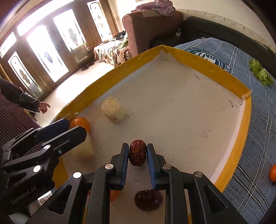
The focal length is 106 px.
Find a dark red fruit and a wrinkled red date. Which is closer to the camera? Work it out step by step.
Dark red fruit: pixel (148, 200), depth: about 8.1 cm
Wrinkled red date: pixel (137, 152), depth: about 11.1 cm
Depths: 8.1 < 11.1
Closer to the camera: dark red fruit
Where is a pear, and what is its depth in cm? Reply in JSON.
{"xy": [84, 148], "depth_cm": 13.0}
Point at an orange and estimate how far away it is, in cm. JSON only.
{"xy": [81, 122], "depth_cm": 13.8}
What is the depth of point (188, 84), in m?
0.17
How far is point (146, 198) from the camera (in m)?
0.08
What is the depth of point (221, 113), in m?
0.13
